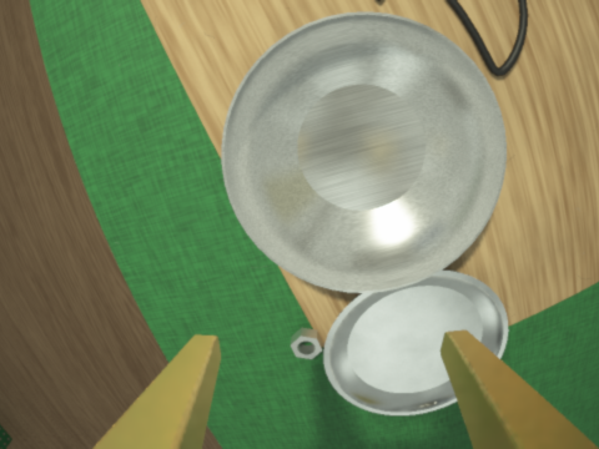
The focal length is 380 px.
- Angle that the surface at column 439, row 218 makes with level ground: 41 degrees
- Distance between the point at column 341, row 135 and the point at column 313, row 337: 13.4 cm
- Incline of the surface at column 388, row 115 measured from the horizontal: 0 degrees
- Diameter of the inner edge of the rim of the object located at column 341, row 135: 13.7 cm
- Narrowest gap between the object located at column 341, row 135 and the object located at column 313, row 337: 6.3 cm
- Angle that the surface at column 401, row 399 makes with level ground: 26 degrees
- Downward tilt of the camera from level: 68 degrees
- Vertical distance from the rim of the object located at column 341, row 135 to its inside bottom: 3.6 cm
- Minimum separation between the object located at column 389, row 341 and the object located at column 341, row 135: 1.7 cm
